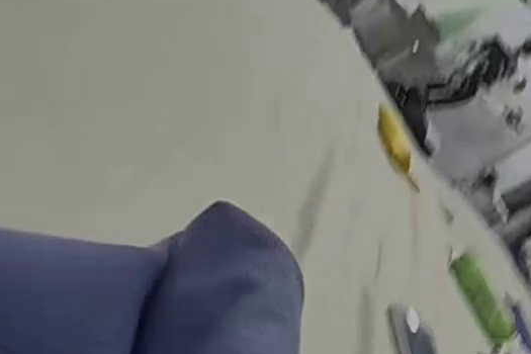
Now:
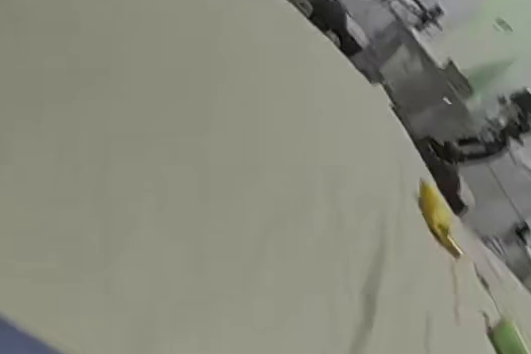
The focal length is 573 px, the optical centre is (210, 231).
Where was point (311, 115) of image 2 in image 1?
[255, 20]
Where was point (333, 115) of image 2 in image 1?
[283, 26]
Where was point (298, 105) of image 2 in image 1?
[241, 8]
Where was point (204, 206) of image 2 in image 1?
[97, 82]
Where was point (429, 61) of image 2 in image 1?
[398, 7]
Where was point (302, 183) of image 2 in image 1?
[237, 81]
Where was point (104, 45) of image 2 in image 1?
out of view
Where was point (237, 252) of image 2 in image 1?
[136, 137]
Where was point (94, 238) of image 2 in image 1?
out of view
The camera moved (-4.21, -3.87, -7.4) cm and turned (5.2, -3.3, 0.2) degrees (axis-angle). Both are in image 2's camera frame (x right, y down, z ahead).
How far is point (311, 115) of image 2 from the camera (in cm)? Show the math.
In image 1: (255, 20)
Lens distortion: too large to triangulate
Depth ≈ 74.2 cm
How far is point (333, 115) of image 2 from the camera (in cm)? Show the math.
In image 1: (283, 26)
Lens distortion: too large to triangulate
Depth ≈ 84.1 cm
